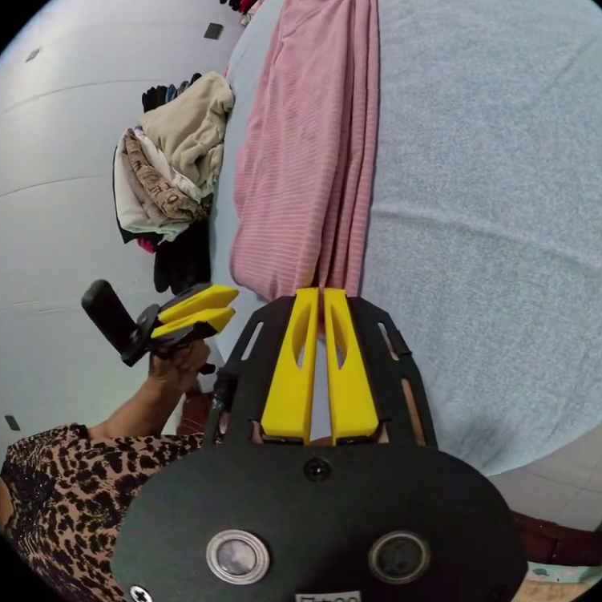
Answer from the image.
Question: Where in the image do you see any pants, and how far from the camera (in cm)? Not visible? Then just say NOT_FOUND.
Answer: (305, 150), 26.2cm

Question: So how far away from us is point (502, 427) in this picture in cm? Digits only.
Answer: 12.4

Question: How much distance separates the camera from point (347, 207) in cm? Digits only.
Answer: 23.4

